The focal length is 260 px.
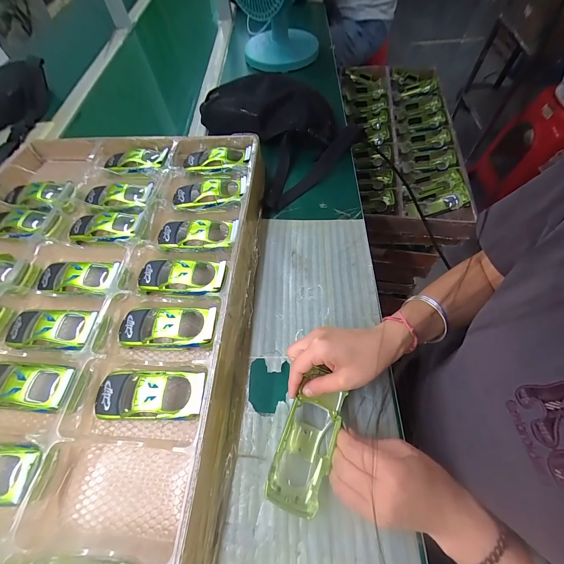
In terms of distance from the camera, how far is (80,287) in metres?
0.356

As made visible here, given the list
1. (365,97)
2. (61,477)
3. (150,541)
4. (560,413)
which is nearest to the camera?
(560,413)

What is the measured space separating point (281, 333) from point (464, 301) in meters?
0.239

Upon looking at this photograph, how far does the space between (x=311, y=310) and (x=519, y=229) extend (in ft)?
0.793

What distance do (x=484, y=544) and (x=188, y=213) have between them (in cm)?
50.5

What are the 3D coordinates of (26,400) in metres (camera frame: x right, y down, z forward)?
(-0.281, 0.130, 0.289)

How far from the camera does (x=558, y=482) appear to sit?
16.4cm

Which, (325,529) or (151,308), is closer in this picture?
(325,529)

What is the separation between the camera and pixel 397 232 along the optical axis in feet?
1.919

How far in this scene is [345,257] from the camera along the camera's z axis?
405 mm

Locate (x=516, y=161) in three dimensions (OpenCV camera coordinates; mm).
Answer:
(1214, -624, 1358)

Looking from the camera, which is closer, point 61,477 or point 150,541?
point 150,541

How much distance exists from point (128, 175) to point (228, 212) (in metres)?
0.215

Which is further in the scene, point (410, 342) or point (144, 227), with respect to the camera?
point (144, 227)

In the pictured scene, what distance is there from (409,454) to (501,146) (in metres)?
1.664

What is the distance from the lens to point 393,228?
0.578 meters

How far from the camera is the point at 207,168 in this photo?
1.550ft

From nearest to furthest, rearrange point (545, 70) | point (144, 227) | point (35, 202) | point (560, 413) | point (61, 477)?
point (560, 413), point (61, 477), point (144, 227), point (35, 202), point (545, 70)

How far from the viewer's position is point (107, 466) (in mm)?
279

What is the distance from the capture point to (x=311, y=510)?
248 mm

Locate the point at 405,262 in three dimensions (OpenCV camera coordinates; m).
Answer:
(0.311, -0.048, 0.660)

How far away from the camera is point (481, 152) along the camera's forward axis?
1343mm

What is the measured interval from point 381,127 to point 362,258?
490 millimetres
